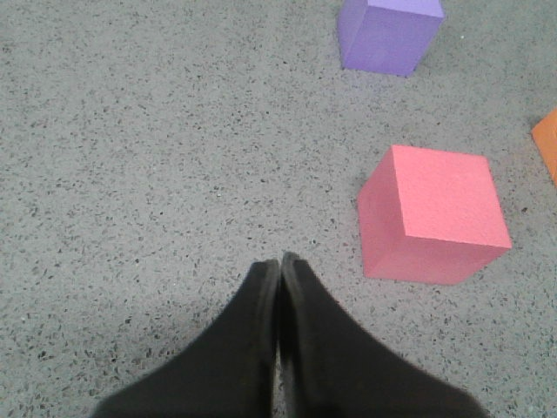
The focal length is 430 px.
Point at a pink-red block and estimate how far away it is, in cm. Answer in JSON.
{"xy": [432, 222], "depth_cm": 22.2}
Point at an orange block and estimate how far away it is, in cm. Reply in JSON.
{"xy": [544, 132], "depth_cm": 34.9}
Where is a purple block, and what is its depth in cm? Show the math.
Position in the image: (385, 35)
Opposite edges: (338, 37), (432, 37)
Size in the image = 432 - 338 = 94 px
Real size ~ 7.7 cm
Depth = focal length * real size / size in the image = 430 * 7.7 / 94 = 35.2 cm
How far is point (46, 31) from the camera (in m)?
0.320
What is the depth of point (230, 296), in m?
0.241
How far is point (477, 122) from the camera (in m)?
0.357
